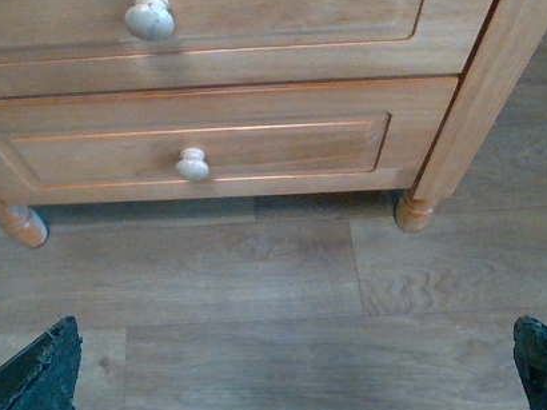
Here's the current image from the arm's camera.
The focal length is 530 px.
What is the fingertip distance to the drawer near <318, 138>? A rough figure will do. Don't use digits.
thirty-one centimetres
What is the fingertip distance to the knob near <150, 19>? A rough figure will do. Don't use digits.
twenty-two centimetres
